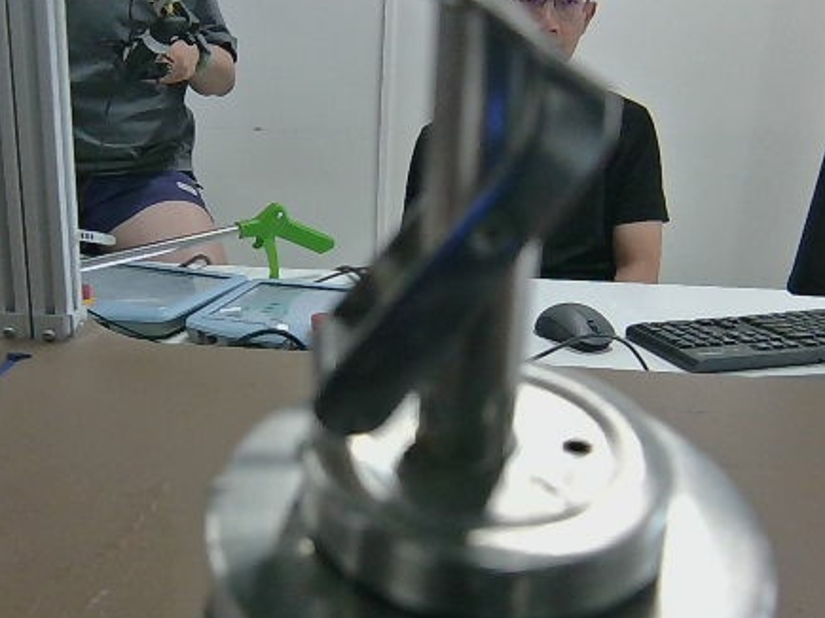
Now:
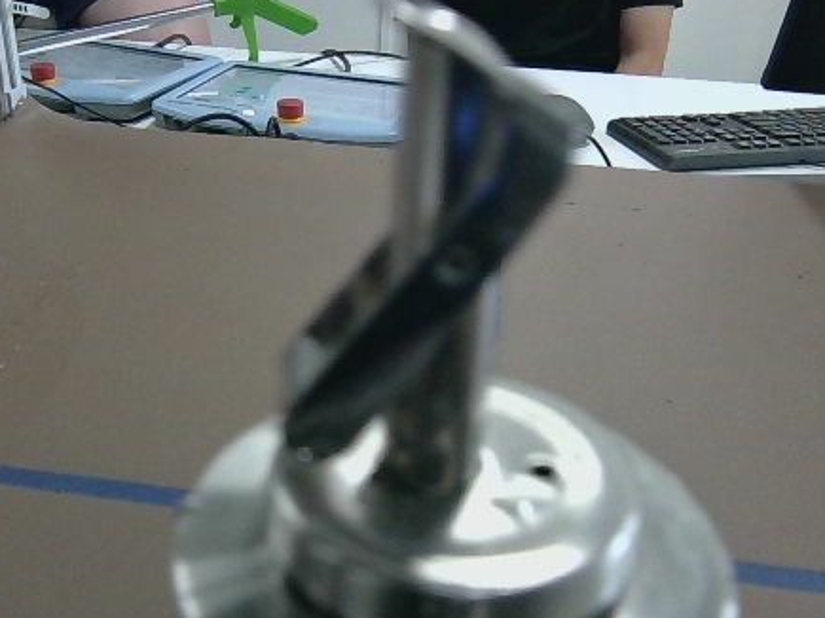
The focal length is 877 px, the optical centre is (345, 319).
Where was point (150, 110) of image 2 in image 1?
[183, 327]
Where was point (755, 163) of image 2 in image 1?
[777, 364]
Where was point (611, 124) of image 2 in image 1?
[630, 330]
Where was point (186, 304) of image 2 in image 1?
hidden
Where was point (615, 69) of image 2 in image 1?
[614, 278]
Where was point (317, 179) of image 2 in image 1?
hidden
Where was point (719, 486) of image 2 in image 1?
out of view
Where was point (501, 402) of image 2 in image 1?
moved
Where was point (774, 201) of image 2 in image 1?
out of view
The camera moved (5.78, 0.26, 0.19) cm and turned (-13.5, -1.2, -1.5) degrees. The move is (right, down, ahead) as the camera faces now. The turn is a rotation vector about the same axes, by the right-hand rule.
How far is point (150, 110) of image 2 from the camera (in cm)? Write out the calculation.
In image 1: (183, 327)
Lens distortion: small
Corrected for the turn = (183, 327) rotated by (13.5, 1.2, 1.5) degrees = (201, 113)
Shift in x = 201 - 150 = 51 px
Pixels from centre = 201 - 345 = -144 px
Depth = (focal length * move right - pixels from centre * move ahead) / shift = (877 * 5.78 - (-144) * 0.19) / 51 = (5069.06 - (-27.36)) / 51 = 5096.42 / 51 = 99.9 cm
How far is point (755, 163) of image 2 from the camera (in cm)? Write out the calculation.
In image 1: (777, 364)
Lens distortion: small
Corrected for the turn = (777, 364) rotated by (13.5, 1.2, 1.5) degrees = (808, 167)
Shift in x = 808 - 755 = 53 px
Pixels from centre = 808 - 345 = 463 px
Depth = (focal length * move right - pixels from centre * move ahead) / shift = (877 * 5.78 - 463 * 0.19) / 53 = (5069.06 - 87.97) / 53 = 4981.09 / 53 = 94.0 cm
